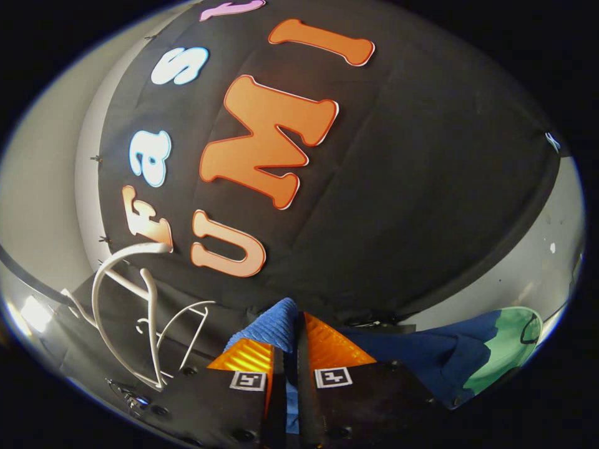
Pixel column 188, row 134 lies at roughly 49.1 centimetres from the camera.
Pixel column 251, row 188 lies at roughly 54.8 centimetres from the camera.
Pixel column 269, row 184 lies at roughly 53.6 centimetres from the camera.
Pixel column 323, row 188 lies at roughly 53.7 centimetres from the camera.
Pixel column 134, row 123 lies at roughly 47.3 centimetres from the camera.
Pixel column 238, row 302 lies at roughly 79.0 centimetres from the camera.
